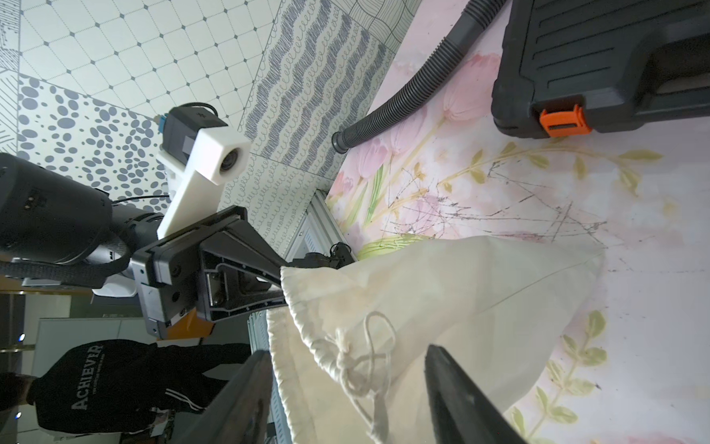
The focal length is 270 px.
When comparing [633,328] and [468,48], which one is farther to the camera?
[468,48]

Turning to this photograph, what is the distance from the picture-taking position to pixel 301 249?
0.81 meters

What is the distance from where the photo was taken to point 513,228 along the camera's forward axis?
1.182 ft

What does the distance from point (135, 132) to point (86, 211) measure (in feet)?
1.50

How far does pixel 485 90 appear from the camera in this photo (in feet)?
1.38

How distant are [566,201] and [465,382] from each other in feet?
1.08

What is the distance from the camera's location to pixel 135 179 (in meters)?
0.58

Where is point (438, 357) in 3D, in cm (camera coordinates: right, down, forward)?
(2.6, 4.0, 8.8)

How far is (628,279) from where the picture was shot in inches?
10.76

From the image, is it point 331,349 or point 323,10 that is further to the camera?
point 323,10

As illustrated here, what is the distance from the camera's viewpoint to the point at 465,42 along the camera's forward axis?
0.43 metres

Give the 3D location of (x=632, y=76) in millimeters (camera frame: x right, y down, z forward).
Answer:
(238, -117, 234)

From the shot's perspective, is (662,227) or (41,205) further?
(662,227)

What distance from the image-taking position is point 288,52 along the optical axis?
22.09 inches

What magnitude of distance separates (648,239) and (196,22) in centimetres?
70.7

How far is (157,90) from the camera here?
501mm

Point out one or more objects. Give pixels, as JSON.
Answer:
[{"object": "knotted white cord", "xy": [349, 361]}]

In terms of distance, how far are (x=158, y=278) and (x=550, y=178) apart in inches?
16.25
